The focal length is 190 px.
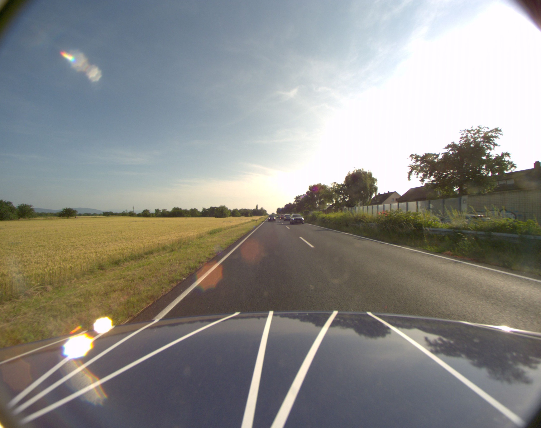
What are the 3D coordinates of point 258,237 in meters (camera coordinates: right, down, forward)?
(-0.94, 1.55, 13.76)

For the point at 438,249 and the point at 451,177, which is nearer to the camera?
the point at 438,249

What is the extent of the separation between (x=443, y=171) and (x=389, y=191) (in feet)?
171

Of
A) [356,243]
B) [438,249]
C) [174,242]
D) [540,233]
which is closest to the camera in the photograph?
[540,233]

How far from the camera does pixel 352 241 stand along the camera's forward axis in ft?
35.5

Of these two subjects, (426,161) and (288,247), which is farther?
(426,161)

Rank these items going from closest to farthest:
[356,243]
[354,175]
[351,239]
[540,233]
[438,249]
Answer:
1. [540,233]
2. [438,249]
3. [356,243]
4. [351,239]
5. [354,175]

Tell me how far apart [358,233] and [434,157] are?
78.0 ft

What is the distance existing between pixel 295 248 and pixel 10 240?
23099mm

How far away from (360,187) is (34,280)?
178 ft

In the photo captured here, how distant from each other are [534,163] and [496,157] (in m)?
18.2

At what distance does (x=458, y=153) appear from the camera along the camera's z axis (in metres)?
25.5

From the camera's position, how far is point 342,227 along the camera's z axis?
17.9m

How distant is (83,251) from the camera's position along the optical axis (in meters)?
10.3

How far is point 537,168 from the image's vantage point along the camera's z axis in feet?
105

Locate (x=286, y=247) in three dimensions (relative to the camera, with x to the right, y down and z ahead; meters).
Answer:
(0.72, 1.56, 9.48)

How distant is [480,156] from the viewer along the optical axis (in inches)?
943

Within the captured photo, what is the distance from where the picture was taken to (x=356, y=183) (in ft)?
169

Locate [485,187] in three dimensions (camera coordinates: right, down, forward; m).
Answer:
(28.03, -3.68, 24.91)

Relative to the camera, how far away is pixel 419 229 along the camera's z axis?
9814 mm

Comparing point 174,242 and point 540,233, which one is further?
point 174,242

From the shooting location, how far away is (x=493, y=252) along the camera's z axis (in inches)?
251

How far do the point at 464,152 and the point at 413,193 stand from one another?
36265 millimetres
